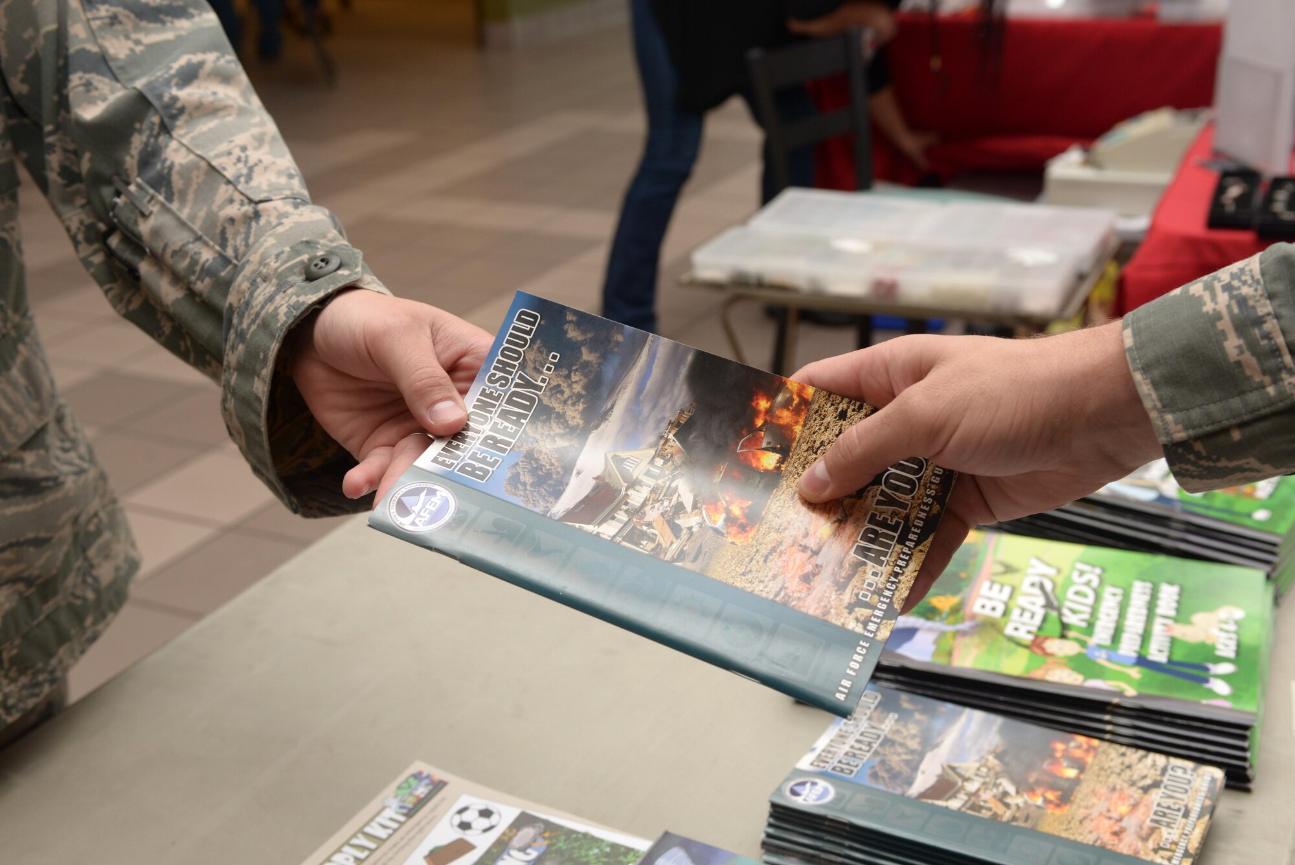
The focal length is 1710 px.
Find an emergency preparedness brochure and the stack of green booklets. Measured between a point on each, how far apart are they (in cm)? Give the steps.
Emergency preparedness brochure: at (671, 500), depth ≈ 80.7 cm
Stack of green booklets: at (1095, 645), depth ≈ 90.6 cm
Gap across the image ≈ 24.0 cm
Depth gap = 90.6 − 80.7 = 9.9 cm
Total distance = √(gap across the image² + depth gap²) = √(24.0² + 9.9²) = 26.0 cm
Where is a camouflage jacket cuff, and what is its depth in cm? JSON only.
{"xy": [268, 380], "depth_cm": 85.3}
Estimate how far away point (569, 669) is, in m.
0.949
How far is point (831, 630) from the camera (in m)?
0.773
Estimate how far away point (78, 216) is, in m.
0.908
